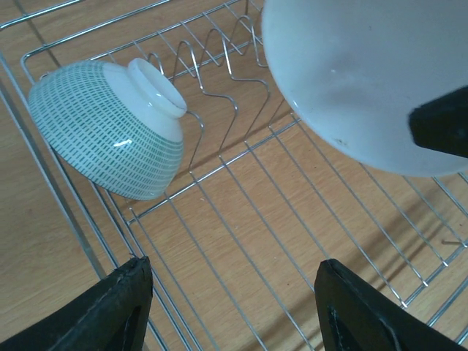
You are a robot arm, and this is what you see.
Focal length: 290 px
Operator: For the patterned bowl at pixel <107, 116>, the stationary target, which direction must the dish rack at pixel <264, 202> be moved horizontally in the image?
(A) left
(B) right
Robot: (A)
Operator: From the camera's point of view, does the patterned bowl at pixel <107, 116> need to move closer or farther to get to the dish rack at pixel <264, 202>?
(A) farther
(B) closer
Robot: (A)
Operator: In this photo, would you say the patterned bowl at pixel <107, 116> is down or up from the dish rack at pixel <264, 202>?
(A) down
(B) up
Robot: (B)
